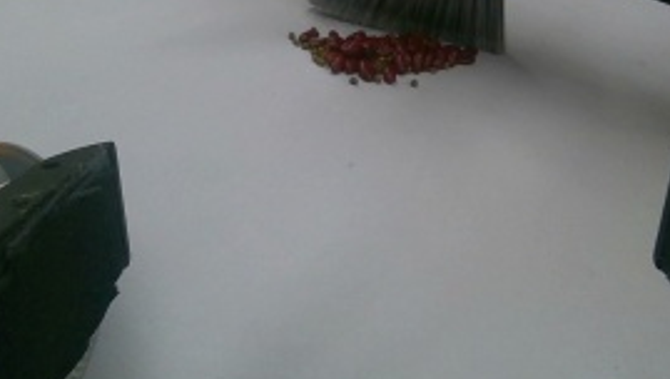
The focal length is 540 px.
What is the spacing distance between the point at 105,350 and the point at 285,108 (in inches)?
6.25

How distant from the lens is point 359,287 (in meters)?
0.225

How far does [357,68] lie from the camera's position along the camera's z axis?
33.8 centimetres

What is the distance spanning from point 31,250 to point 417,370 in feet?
0.540

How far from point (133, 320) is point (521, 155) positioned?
22.1cm

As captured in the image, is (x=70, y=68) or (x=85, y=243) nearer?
(x=85, y=243)

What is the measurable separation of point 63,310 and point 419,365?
0.157 meters

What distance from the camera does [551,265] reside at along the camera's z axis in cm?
25.3

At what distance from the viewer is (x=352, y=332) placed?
210mm

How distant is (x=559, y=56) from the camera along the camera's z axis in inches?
15.94

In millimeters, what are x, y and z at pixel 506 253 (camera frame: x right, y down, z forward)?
(79, 29, 252)

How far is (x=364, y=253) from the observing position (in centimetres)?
23.8

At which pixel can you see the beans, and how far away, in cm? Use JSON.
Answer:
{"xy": [379, 51], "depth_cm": 35.8}

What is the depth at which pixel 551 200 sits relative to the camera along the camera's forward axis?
285 millimetres

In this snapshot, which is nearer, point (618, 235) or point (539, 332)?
point (539, 332)

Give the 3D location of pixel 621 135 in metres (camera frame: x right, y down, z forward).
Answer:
(0.182, -0.034, 0.341)

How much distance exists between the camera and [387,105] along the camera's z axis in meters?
0.319

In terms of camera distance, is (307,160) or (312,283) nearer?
(312,283)
